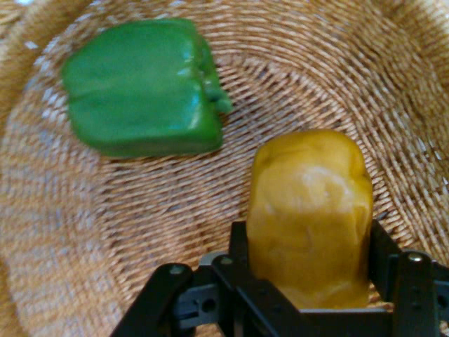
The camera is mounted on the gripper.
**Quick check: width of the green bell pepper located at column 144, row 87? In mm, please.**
About 79 mm

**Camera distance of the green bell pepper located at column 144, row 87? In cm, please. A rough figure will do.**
About 20 cm

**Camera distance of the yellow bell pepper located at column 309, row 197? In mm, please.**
About 154 mm

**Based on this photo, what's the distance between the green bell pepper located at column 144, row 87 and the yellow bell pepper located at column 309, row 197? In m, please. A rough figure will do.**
About 0.10 m

